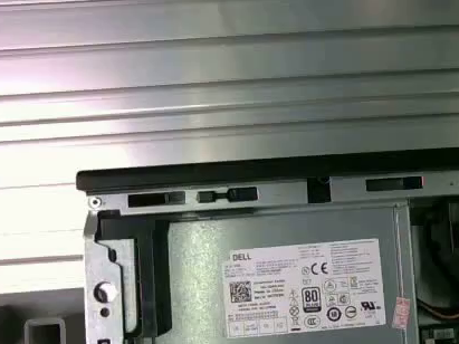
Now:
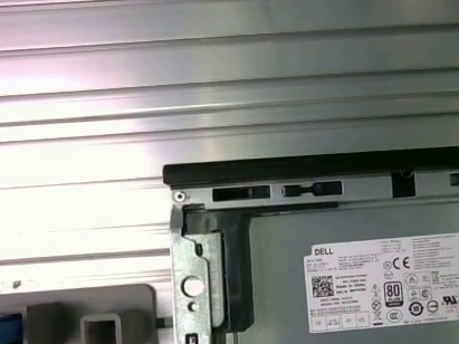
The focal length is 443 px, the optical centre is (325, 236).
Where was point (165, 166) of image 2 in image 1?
[79, 173]
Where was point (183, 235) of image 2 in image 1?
[97, 240]
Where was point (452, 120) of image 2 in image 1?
[405, 123]
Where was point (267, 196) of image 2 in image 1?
[182, 201]
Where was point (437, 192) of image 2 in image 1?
[352, 198]
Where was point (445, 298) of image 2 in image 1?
[363, 304]
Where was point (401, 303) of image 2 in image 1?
[319, 308]
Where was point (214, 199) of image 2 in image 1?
[130, 205]
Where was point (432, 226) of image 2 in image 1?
[351, 231]
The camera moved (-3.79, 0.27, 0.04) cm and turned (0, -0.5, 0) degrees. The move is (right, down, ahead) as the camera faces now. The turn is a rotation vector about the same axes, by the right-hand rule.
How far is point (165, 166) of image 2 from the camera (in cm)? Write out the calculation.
In image 1: (79, 173)
Lens distortion: small
Without the rotation = (79, 173) rotated by (0, 0.5, 0) degrees = (84, 173)
Shift in x = 84 - 165 = -81 px
Pixels from centre = 84 - 325 = -241 px
Depth = (focal length * move right - pixels from centre * move ahead) / shift = (443 * (-3.79) - (-241) * 0.04) / (-81) = (-1678.97 - (-9.64)) / (-81) = -1669.33 / (-81) = 20.6 cm
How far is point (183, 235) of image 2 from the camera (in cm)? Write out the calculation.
In image 1: (97, 240)
Lens distortion: small
Without the rotation = (97, 240) rotated by (0, 0.5, 0) degrees = (102, 240)
Shift in x = 102 - 183 = -81 px
Pixels from centre = 102 - 325 = -223 px
Depth = (focal length * move right - pixels from centre * move ahead) / shift = (443 * (-3.79) - (-223) * 0.04) / (-81) = (-1678.97 - (-8.92)) / (-81) = -1670.05 / (-81) = 20.6 cm
